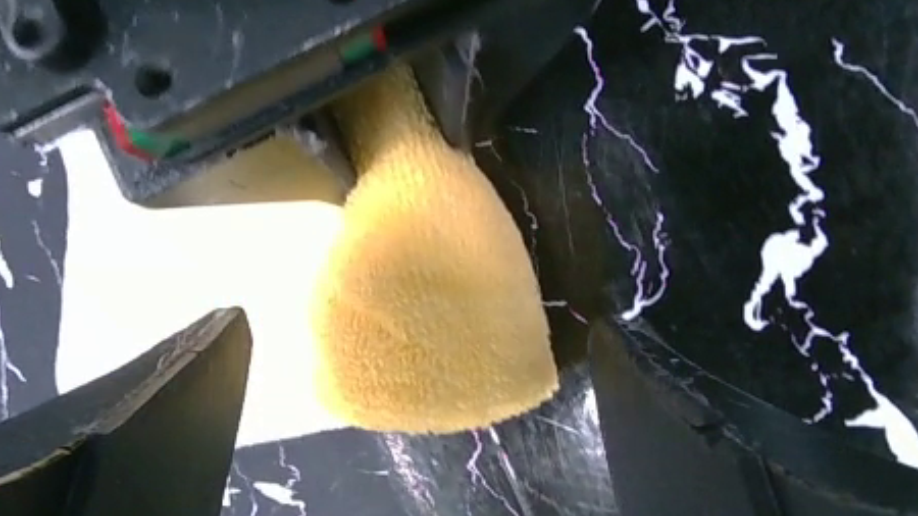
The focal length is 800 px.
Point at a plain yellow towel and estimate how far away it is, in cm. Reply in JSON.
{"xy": [429, 311], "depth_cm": 14.0}
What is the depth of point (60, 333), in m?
0.253
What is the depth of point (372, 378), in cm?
14.2
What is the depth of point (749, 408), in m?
0.099
